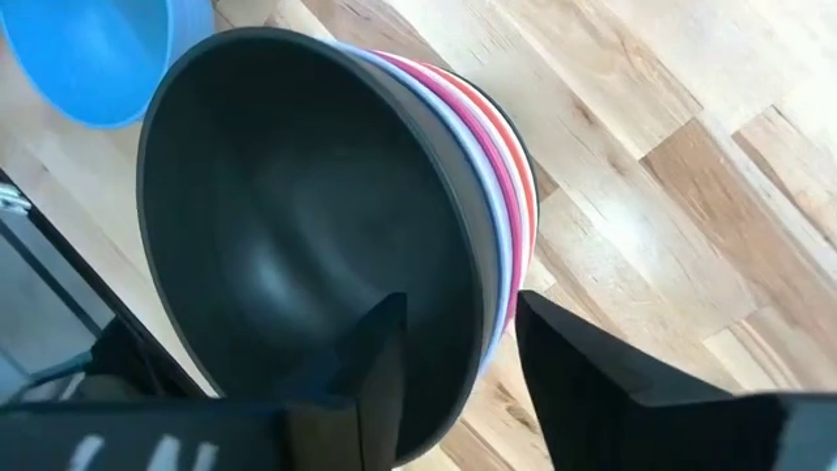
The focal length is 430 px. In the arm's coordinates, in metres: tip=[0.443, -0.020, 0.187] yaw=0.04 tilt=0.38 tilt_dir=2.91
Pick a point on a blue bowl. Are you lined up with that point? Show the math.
Blue bowl: at (97, 47)
Going straight down, the gripper lands at: (546, 197)
Error right in the picture: about -0.328 m
Error up in the picture: about 0.101 m
Picture right, in the arm's axes = (cos(yaw), sin(yaw)) = (cos(0.04), sin(0.04)) = (0.999, 0.040)
Picture up, in the arm's axes = (-sin(yaw), cos(yaw)) = (-0.040, 0.999)
Move = error right * picture right + error up * picture up = -0.328 * (0.999, 0.040) + 0.101 * (-0.040, 0.999) = (-0.332, 0.088) m
Target = tip + move = (0.443, -0.020) + (-0.332, 0.088) = (0.111, 0.068) m
Distance to move = sqrt((-0.332)^2 + 0.088^2) = 0.343 m
Lined up (within 0.02 m)? 0.343 >= 0.02, so no
